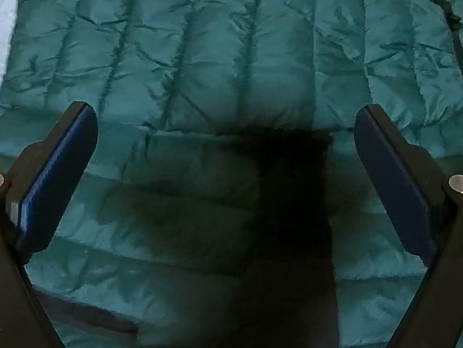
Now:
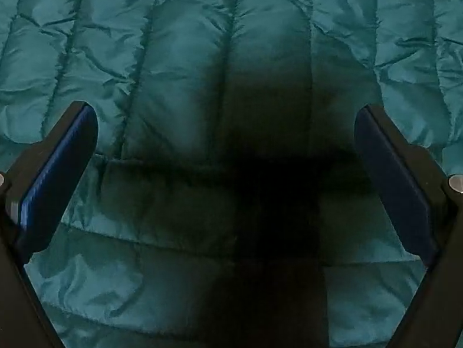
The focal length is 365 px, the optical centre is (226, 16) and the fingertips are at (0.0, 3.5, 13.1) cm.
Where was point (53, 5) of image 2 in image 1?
[109, 8]
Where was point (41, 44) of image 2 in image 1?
[98, 38]
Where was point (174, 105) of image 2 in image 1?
[211, 86]
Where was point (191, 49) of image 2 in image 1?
[223, 44]
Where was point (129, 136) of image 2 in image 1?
[173, 110]
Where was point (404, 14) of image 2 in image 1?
[388, 24]
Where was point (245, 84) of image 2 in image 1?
[264, 72]
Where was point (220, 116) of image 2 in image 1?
[246, 95]
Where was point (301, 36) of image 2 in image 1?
[306, 37]
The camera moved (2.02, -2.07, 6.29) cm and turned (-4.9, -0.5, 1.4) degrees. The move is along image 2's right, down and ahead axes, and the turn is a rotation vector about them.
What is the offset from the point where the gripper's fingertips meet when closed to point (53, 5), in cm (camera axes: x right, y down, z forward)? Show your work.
Same point in image 1: (109, 8)
Lens distortion: too large to triangulate
Depth by eye ~ 21.7 cm
Right of the camera ~ -11.1 cm
Down from the camera ~ -0.7 cm
From the fingertips = (right, down, depth) - fingertips = (-11.1, -0.7, 21.7) - (0.0, 3.5, 13.1) = (-11.1, -4.2, 8.6) cm
Is that point where the fingertips would close? no
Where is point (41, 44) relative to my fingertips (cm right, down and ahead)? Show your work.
Same point in image 1: (98, 38)
Lens distortion: too large to triangulate
Depth by eye ~ 20.7 cm
Right of the camera ~ -11.5 cm
Down from the camera ~ 1.7 cm
From the fingertips = (right, down, depth) - fingertips = (-11.5, 1.7, 20.7) - (0.0, 3.5, 13.1) = (-11.5, -1.8, 7.6) cm
Is that point where the fingertips would close? no
